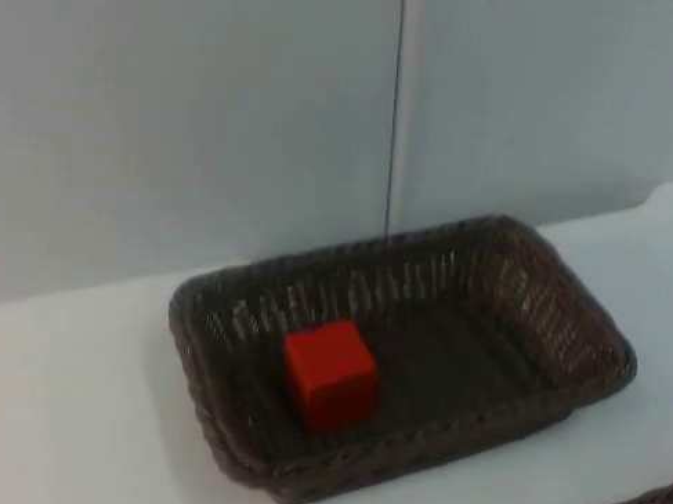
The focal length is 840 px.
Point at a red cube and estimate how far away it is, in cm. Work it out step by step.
Pixel: (330, 365)
Endpoints: (320, 327), (345, 423)
Span in pixels = √((345 - 320)² + (423 - 327)²) = 99 px
Actual span ≈ 6.8 cm
Depth = focal length · actual span / span in pixels = 840 · 6.8 / 99 = 57.7 cm
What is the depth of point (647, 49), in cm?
72.5
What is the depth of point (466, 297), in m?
0.689
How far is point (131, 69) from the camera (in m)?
0.581
